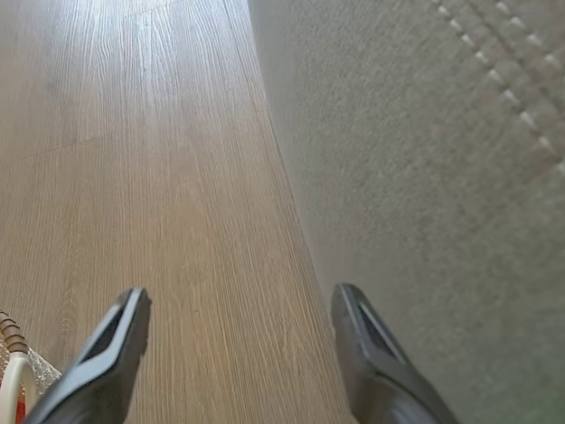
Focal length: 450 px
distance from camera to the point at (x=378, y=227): 150 millimetres
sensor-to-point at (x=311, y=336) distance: 411 millimetres
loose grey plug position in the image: Not in this picture
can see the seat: Yes
